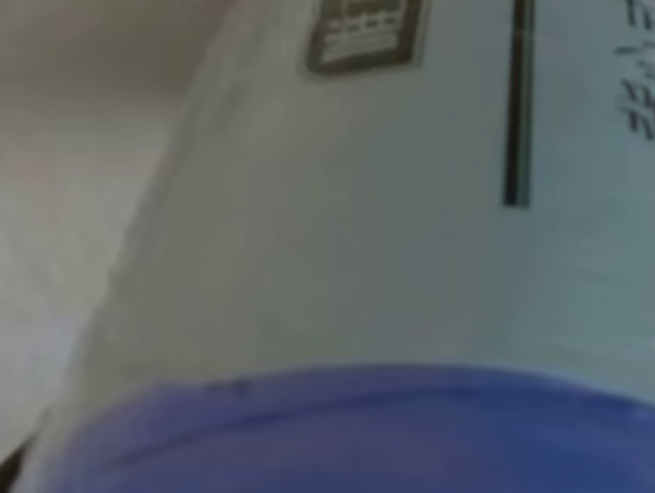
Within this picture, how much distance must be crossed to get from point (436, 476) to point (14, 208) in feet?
0.512

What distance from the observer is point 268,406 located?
0.071m

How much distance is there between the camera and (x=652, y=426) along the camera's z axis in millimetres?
69

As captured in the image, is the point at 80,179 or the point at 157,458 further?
the point at 80,179

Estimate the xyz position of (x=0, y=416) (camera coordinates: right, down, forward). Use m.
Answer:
(-0.061, 0.032, 0.241)

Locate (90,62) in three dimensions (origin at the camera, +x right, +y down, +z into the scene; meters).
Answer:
(-0.037, -0.029, 0.193)

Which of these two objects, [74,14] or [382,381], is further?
[74,14]

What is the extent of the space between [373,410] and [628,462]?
0.58 inches

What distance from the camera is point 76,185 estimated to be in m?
0.208

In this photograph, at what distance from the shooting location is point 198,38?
0.619ft

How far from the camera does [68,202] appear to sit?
210 mm

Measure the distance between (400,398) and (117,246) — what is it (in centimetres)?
15.1

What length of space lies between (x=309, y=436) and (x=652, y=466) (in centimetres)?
2.0

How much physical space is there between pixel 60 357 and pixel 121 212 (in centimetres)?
3.6

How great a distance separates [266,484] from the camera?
0.231 ft

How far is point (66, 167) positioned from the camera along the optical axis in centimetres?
20.6

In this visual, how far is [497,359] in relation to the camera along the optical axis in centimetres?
7.0

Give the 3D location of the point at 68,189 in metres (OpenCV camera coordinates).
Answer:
(-0.043, -0.010, 0.208)

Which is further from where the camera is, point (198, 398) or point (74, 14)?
point (74, 14)

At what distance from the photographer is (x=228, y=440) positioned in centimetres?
7.1
